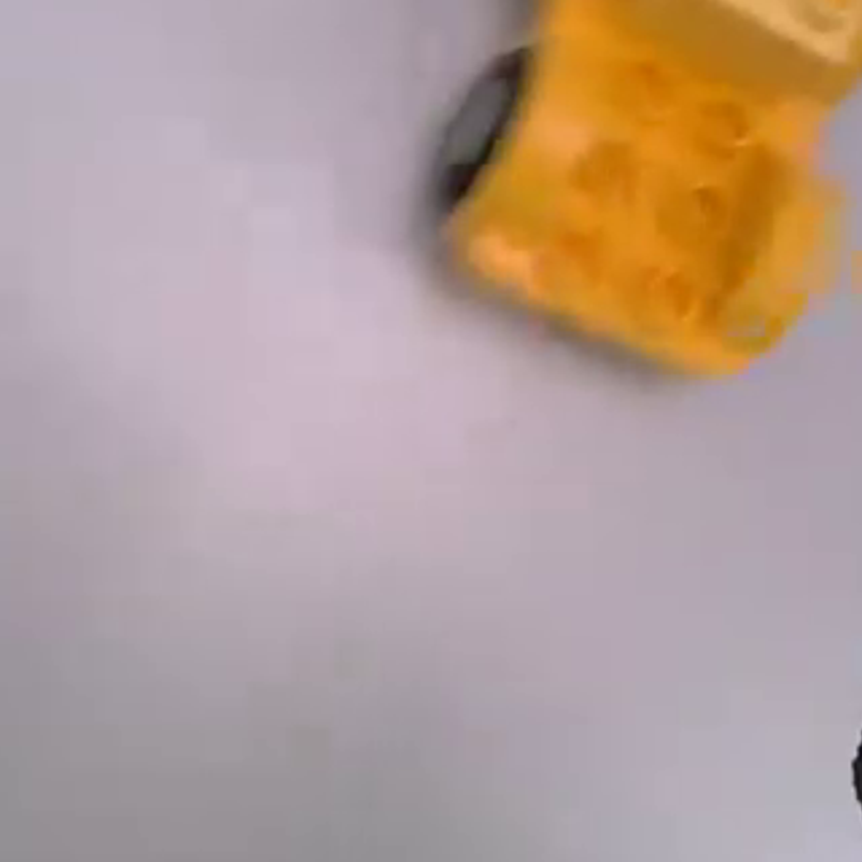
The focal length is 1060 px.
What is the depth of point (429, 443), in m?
0.172
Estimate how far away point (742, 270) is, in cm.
15.8
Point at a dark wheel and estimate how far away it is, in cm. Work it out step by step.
Pixel: (480, 119)
Opposite edges: (436, 207), (513, 53)
Apparent size = √((513 − 436)² + (207 − 53)²) = 172 px
True size ≈ 2.8 cm
Depth = focal length × true size / apparent size = 1060 × 2.8 / 172 = 17.3 cm
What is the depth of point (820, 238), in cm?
16.2
